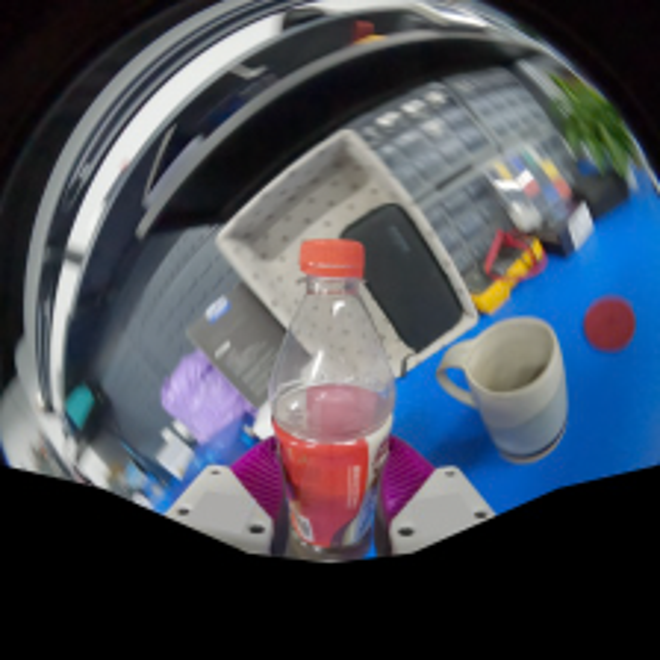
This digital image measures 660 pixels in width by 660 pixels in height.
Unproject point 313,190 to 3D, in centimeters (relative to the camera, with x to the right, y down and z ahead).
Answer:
(-2.8, -21.8, 36.3)

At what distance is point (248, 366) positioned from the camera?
42.8 centimetres

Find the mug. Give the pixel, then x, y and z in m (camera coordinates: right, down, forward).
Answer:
(511, 384), at (0.157, 0.049, 0.181)

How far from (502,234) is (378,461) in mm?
446

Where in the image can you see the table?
(605, 399)

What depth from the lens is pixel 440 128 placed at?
1.042ft

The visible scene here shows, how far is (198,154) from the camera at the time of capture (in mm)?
242

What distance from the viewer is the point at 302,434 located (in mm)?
93

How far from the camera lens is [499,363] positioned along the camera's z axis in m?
0.179

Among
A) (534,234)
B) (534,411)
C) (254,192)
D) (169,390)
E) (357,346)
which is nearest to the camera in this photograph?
(357,346)

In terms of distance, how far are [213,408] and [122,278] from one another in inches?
23.14

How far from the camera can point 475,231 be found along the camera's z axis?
0.389 m

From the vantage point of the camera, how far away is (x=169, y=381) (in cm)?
47.7

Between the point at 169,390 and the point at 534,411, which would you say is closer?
the point at 534,411

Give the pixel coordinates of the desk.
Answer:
[614, 266]

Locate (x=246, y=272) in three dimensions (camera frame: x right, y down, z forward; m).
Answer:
(-0.121, -0.079, 0.345)

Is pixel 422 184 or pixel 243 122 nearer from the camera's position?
pixel 243 122

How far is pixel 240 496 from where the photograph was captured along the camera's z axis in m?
0.074

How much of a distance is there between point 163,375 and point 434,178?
3.166 feet

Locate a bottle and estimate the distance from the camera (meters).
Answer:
[331,399], 0.091 meters

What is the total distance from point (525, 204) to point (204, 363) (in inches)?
26.13
